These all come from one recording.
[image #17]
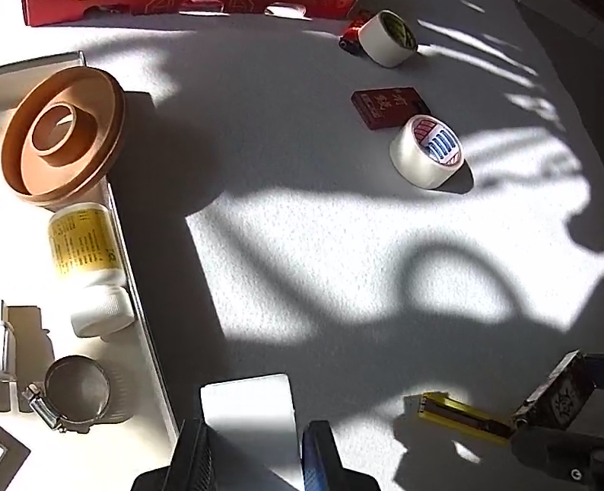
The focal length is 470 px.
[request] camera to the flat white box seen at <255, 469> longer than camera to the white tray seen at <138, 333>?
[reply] no
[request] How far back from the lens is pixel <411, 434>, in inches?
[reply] 10.5 inches
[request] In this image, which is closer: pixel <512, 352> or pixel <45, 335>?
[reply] pixel <45, 335>
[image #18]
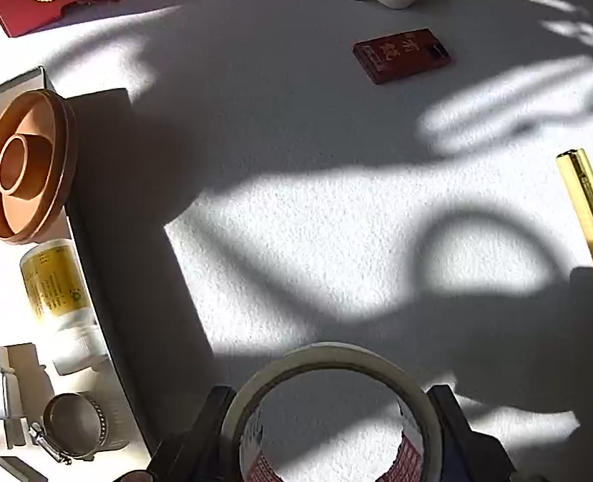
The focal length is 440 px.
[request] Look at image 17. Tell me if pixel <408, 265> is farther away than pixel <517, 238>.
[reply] no
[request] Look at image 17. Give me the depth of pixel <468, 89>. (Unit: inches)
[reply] 17.7 inches
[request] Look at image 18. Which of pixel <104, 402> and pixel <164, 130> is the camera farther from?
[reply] pixel <164, 130>
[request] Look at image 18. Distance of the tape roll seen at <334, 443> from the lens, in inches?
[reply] 8.6 inches
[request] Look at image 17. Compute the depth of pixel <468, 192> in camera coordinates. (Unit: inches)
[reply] 14.9 inches
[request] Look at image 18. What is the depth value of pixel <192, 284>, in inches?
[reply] 9.2 inches
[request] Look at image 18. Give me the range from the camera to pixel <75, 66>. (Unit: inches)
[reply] 10.4 inches
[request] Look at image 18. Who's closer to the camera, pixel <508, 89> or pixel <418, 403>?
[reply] pixel <418, 403>
